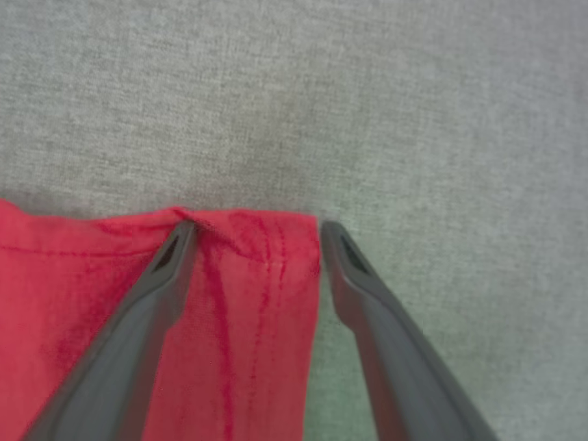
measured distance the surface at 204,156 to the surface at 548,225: 5.1in.
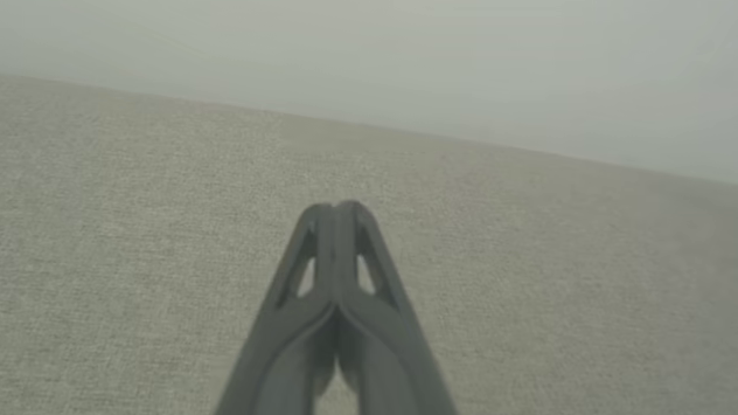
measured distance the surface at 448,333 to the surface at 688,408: 4.6in.
